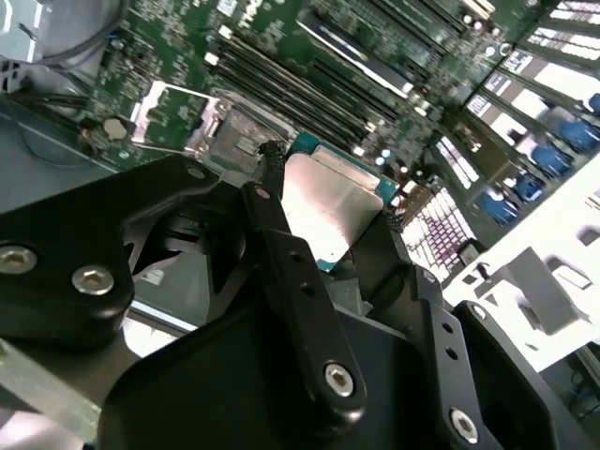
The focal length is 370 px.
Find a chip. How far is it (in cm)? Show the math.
Pixel: (328, 207)
Edges: (285, 169), (363, 232)
Size in the image = √((363 - 285)² + (232 - 169)²) = 100 px
Real size ≈ 4.2 cm
Distance from the camera = focal length · real size / size in the image = 370 · 4.2 / 100 = 15.5 cm
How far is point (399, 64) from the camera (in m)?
0.308
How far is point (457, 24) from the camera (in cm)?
29.0
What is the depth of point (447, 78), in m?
0.313
